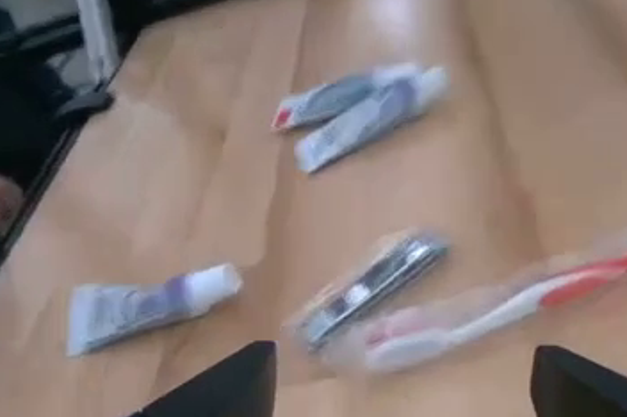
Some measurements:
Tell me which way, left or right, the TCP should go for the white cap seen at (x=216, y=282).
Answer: Left
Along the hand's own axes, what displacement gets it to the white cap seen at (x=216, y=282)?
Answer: Left by 8.0 centimetres, down by 5.0 centimetres and forward by 16.3 centimetres
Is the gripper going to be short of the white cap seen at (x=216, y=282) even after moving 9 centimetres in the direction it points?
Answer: Yes
